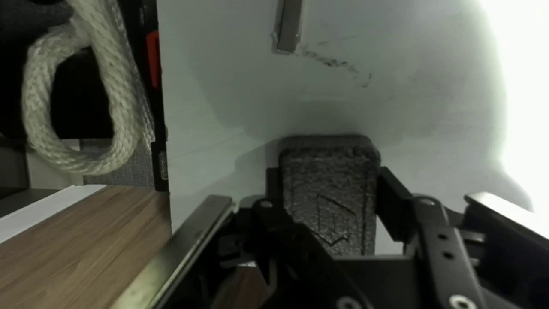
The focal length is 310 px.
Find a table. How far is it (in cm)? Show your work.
Position in the image: (214, 77)
Edge pixels: (164, 114), (506, 95)
Span in the image = sqrt((506 - 164)^2 + (114 - 95)^2) = 343 px
Real span: about 18.7 cm
Depth = focal length * real span / span in the image = 310 * 18.7 / 343 = 16.9 cm
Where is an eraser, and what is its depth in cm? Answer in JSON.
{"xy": [330, 204], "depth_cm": 16.1}
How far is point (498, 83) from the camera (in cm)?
16.4
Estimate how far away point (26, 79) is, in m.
0.232
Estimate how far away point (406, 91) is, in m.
0.169
